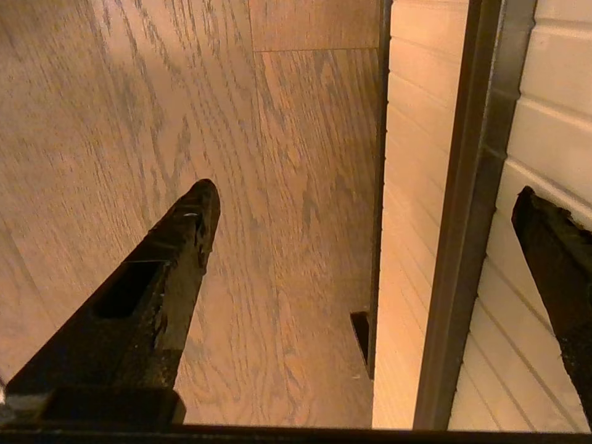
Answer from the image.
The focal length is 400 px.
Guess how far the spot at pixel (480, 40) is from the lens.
Approximately 0.119 meters
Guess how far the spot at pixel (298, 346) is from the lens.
Approximately 0.537 meters
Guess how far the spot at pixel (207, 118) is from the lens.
Approximately 0.371 meters
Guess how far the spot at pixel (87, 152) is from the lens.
Approximately 0.378 meters
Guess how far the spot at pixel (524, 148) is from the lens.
Approximately 0.121 meters
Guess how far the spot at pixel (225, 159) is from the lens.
Approximately 0.393 meters
